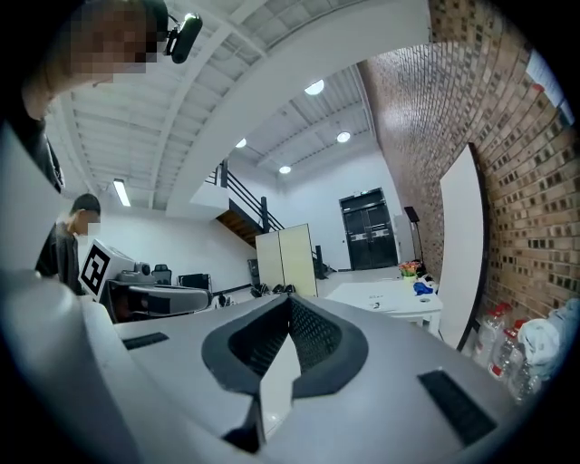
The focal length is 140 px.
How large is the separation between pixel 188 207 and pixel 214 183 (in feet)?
3.24

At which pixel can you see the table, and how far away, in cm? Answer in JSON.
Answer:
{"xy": [384, 295], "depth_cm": 81.8}

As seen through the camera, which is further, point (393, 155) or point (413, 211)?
point (393, 155)

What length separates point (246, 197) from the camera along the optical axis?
443.6 centimetres

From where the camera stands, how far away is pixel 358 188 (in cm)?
559.5

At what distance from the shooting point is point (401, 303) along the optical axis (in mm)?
638

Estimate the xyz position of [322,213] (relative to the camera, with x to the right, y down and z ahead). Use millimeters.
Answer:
(1548, -775, 6499)

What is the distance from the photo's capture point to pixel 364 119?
4381mm

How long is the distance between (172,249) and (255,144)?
5275mm

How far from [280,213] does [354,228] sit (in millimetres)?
3751

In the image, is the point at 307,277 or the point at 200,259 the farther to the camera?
the point at 200,259

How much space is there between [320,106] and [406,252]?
5.92 m

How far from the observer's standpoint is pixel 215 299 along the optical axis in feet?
8.14

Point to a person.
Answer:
[64,238]

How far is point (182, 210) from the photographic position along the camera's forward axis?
9.901 feet

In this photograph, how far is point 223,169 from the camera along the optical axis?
3.71 m

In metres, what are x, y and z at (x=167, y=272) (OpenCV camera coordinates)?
(-3.078, 1.077, 2.646)

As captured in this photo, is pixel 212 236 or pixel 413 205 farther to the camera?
pixel 212 236

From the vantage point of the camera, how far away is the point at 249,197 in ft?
16.74
